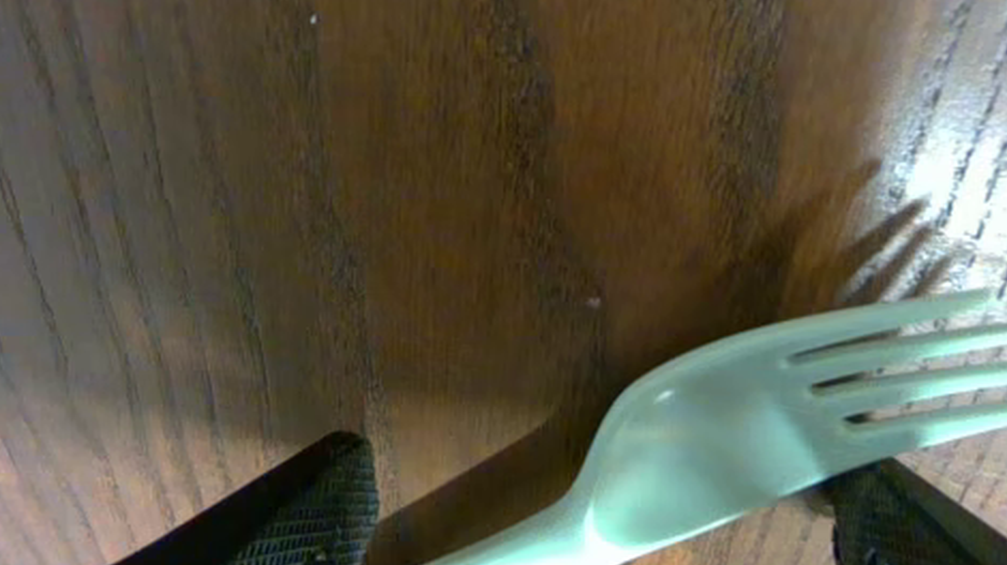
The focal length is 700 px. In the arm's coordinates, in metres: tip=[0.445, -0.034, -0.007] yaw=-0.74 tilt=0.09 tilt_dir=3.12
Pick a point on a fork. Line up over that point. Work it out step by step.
Fork: pixel (742, 424)
Where the gripper would land: (598, 493)
Gap right in the picture ≈ 0.018 m
Gap up in the picture ≈ 0.015 m
Picture right, in the arm's axes = (cos(yaw), sin(yaw)) = (cos(-0.74), sin(-0.74)) = (0.738, -0.674)
Picture up, in the arm's axes = (-sin(yaw), cos(yaw)) = (0.674, 0.738)
Move = gap right * picture right + gap up * picture up = 0.018 * (0.738, -0.674) + 0.015 * (0.674, 0.738) = (0.023, -0.001) m
Target = tip + move = (0.445, -0.034) + (0.023, -0.001) = (0.468, -0.035) m
Length of the move = sqrt(0.023^2 + (-0.001)^2) = 0.023 m
Lined up to begin with (within 0.02 m)? 0.023 >= 0.02, so no
